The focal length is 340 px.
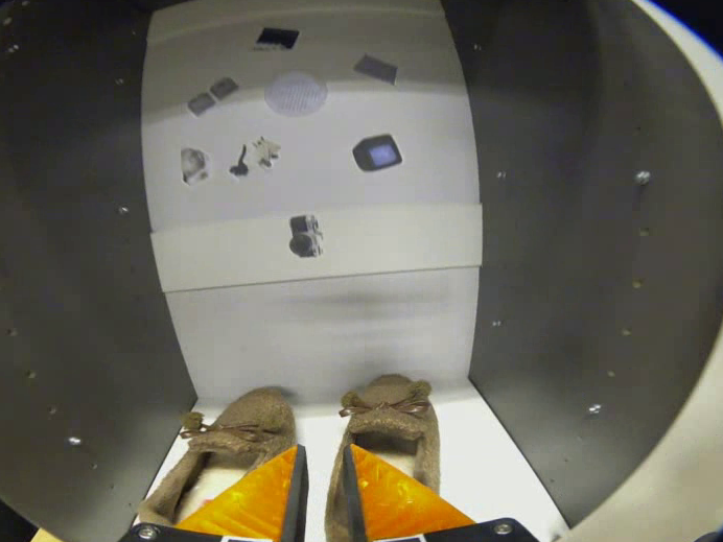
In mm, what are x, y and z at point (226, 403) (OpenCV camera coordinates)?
(-159, 179, 354)

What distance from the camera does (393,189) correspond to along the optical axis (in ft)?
1.07

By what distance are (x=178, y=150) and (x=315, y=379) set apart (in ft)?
1.05

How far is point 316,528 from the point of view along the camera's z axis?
0.17m

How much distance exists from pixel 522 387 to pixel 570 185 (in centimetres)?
18.9

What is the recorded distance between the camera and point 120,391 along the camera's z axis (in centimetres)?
21.1

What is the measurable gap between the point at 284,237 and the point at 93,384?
8.94 inches

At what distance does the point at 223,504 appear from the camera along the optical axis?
0.245 feet

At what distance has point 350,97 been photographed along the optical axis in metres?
0.30

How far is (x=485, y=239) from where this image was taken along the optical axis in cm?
33.1

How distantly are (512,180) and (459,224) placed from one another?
87 mm

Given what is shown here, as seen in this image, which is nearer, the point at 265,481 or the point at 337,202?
the point at 265,481

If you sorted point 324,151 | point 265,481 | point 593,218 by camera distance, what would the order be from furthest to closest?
point 324,151 > point 593,218 > point 265,481

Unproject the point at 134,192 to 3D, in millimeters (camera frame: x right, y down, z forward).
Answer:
(-216, -95, 273)

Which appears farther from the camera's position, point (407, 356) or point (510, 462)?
point (407, 356)

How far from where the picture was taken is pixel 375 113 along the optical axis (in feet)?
1.02

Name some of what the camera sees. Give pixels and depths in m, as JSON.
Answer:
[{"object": "pale back wall", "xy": [316, 325], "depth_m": 0.343}, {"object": "shoe cabinet", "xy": [492, 463], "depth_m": 0.232}]

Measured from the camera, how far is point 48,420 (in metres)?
0.12
